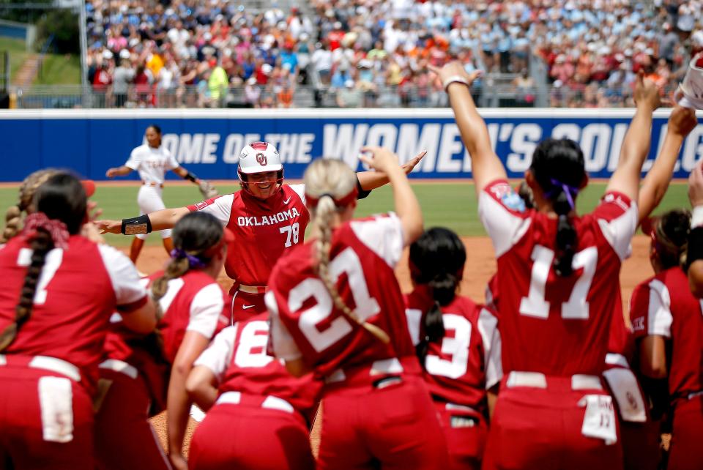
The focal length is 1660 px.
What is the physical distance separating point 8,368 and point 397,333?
161cm

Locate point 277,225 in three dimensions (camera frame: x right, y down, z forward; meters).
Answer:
(-0.56, -0.07, 12.66)

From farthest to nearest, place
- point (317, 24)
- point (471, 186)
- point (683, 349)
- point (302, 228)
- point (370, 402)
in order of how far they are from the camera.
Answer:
point (317, 24), point (471, 186), point (302, 228), point (683, 349), point (370, 402)

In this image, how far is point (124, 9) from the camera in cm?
5137

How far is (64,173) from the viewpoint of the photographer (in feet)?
25.1

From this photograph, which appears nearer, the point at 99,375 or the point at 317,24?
the point at 99,375

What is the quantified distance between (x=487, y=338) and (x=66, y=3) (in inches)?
2220

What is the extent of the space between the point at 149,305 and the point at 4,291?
635 mm

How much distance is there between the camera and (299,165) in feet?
137

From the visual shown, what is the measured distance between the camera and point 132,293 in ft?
23.4

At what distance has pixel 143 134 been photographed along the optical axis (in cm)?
4106

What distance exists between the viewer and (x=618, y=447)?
668cm

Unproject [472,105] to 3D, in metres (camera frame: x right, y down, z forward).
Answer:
(0.53, -0.57, 7.29)

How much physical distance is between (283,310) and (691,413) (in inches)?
86.0

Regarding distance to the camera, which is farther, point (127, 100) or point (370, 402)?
point (127, 100)

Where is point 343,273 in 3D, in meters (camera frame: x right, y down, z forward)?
(-0.03, 0.15, 6.54)

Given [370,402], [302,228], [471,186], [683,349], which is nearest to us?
[370,402]

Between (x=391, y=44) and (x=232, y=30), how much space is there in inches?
197

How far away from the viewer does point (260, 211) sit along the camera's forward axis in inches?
499

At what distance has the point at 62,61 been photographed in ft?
194

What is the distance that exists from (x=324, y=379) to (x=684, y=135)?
231 cm

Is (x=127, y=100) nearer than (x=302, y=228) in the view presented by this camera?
No

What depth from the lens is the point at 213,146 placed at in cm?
4159
